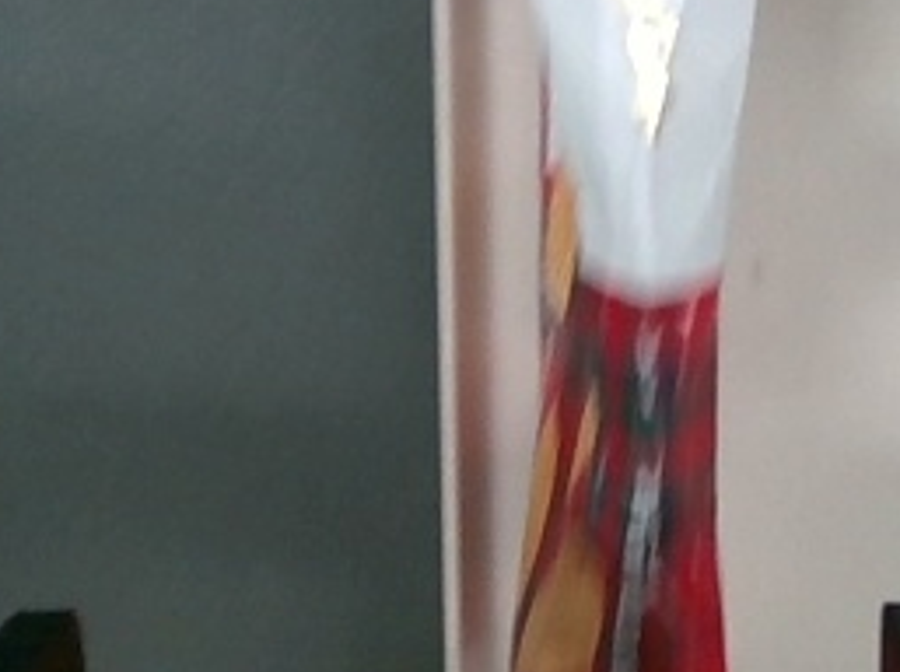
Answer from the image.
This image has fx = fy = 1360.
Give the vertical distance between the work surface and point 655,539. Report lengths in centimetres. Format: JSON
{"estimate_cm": 11.0}
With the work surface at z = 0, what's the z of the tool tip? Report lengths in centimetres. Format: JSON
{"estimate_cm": 15.1}
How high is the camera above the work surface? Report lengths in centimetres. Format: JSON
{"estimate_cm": 30.2}
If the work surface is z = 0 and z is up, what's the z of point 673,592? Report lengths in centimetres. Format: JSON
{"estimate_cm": 10.8}
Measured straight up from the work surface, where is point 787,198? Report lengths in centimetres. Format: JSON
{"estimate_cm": 0.0}
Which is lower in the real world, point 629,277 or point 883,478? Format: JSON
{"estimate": "point 883,478"}
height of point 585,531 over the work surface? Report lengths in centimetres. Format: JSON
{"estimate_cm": 10.8}
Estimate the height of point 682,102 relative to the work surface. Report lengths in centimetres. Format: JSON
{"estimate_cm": 11.0}
